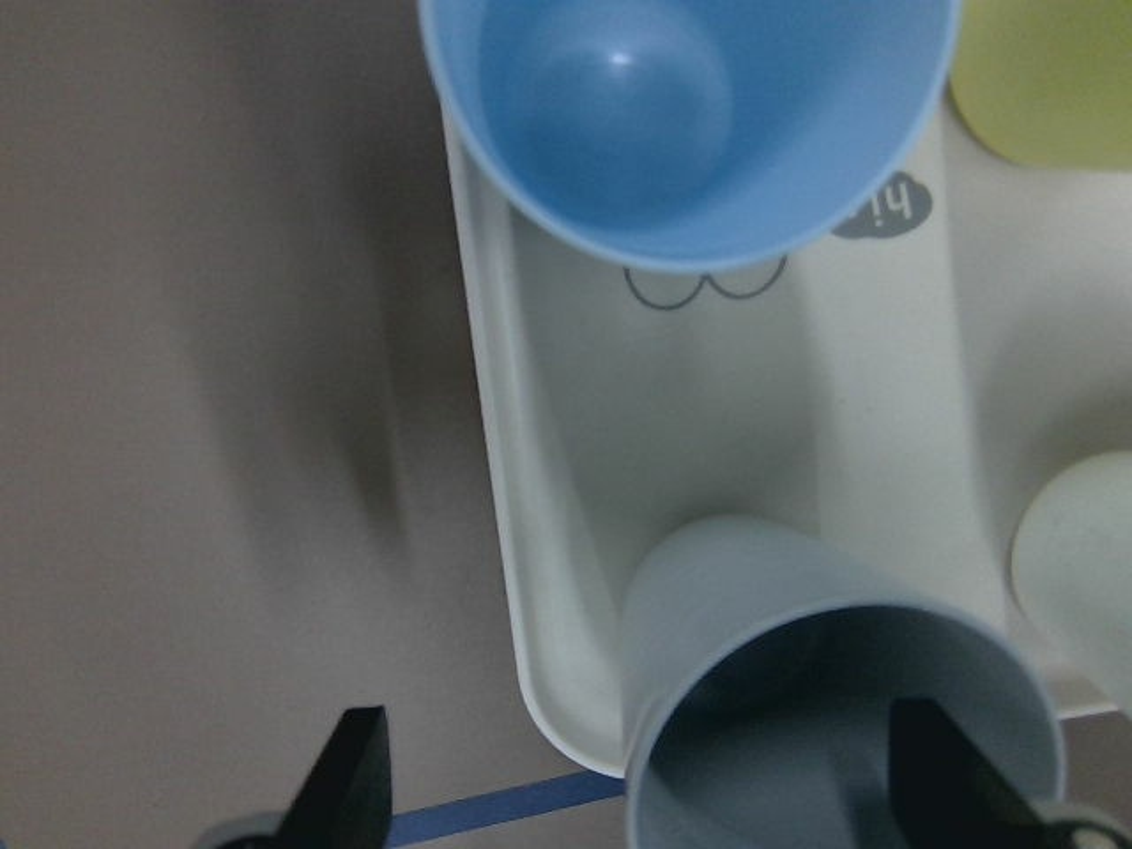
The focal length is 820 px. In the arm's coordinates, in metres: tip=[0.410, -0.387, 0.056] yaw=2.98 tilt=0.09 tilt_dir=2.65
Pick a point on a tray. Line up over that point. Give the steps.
Tray: at (533, 533)
Spot straight below the gripper: (634, 721)
Gap right in the picture ≈ -0.017 m
Gap up in the picture ≈ 0.023 m
Picture right, in the arm's axes = (cos(yaw), sin(yaw)) = (cos(2.98), sin(2.98)) = (-0.987, 0.161)
Picture up, in the arm's axes = (-sin(yaw), cos(yaw)) = (-0.161, -0.987)
Move = gap right × picture right + gap up × picture up = -0.017 × (-0.987, 0.161) + 0.023 × (-0.161, -0.987) = (0.013, -0.025) m
Goal = tip + move = (0.410, -0.387) + (0.013, -0.025) = (0.423, -0.412) m
Distance to move = √(0.013² + (-0.025)²) = 0.028 m
Lined up to begin with (within 0.02 m)? 0.028 ≥ 0.02, so no
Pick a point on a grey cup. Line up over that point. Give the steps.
Grey cup: at (796, 710)
Spot straight below the gripper: (634, 721)
Gap right in the picture ≈ 0.048 m
Gap up in the picture ≈ -0.023 m
Picture right, in the arm's axes = (cos(yaw), sin(yaw)) = (cos(2.98), sin(2.98)) = (-0.987, 0.161)
Picture up, in the arm's axes = (-sin(yaw), cos(yaw)) = (-0.161, -0.987)
Move = gap right × picture right + gap up × picture up = 0.048 × (-0.987, 0.161) + (-0.023) × (-0.161, -0.987) = (-0.044, 0.030) m
Goal = tip + move = (0.410, -0.387) + (-0.044, 0.030) = (0.366, -0.357) m
Distance to move = √((-0.044)² + 0.030²) = 0.053 m
Lined up to begin with (within 0.02 m)? 0.053 ≥ 0.02, so no
